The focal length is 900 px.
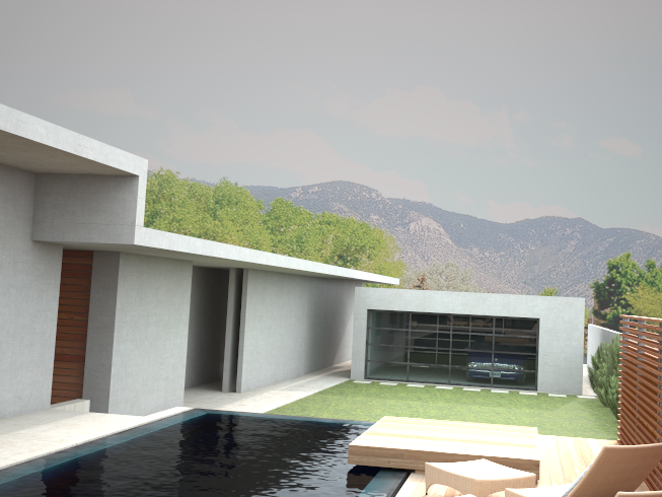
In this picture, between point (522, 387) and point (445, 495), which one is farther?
point (522, 387)

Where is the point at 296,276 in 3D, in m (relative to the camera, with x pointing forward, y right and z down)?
(26.34, -1.00, 0.81)

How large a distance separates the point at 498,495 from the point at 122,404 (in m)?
8.47

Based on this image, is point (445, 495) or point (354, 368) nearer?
point (445, 495)

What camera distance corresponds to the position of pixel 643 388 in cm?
987

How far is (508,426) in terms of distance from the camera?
38.1ft

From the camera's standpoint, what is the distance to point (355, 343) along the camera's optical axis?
27.2m

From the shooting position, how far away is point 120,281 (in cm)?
1501

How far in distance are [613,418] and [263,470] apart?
43.4 feet

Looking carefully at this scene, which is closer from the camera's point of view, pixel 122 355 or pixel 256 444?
pixel 256 444

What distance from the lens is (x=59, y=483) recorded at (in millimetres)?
8307

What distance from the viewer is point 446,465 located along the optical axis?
8.50 metres

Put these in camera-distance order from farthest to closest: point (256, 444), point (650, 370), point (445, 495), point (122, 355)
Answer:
point (122, 355)
point (256, 444)
point (650, 370)
point (445, 495)

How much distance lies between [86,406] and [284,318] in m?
11.4

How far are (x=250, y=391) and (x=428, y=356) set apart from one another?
22.0 ft

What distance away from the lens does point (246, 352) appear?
22.0 m

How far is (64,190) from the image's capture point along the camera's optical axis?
1224cm

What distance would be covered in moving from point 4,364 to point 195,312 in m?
10.8

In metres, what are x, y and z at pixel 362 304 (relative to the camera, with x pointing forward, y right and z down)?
(27.23, 0.96, 1.70)

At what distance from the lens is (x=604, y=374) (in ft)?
69.8

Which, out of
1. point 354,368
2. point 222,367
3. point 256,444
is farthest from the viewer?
point 354,368

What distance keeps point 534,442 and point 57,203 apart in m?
6.95

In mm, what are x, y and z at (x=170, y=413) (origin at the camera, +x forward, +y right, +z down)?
(13112, -2306, 2373)
